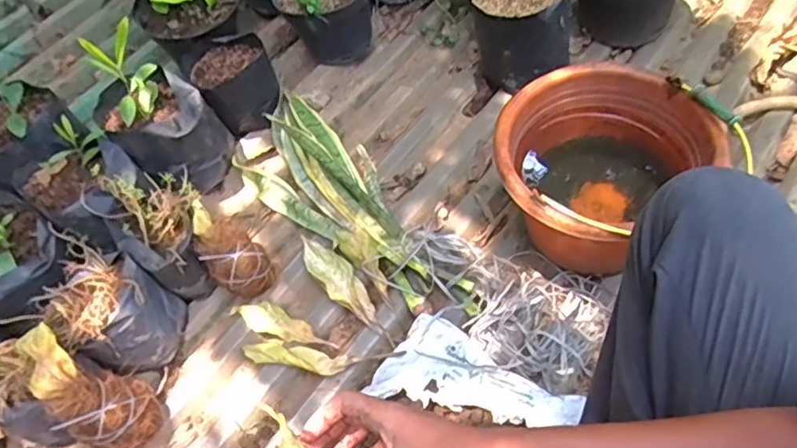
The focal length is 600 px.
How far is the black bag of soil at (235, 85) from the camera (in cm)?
102.9
